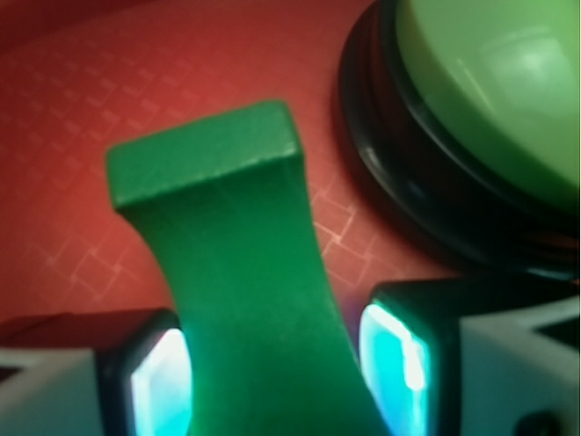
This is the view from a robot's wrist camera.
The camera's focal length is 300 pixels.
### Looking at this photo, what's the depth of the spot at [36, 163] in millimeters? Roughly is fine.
80 millimeters.

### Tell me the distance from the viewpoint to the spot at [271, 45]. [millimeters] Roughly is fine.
85 millimeters.

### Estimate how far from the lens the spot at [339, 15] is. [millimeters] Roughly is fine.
88 millimeters.

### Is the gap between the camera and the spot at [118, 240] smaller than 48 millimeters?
No.

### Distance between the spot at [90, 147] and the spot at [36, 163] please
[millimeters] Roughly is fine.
17 millimeters.

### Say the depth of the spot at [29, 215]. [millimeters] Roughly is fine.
77 millimeters.

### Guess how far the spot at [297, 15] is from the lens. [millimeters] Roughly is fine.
87 millimeters.

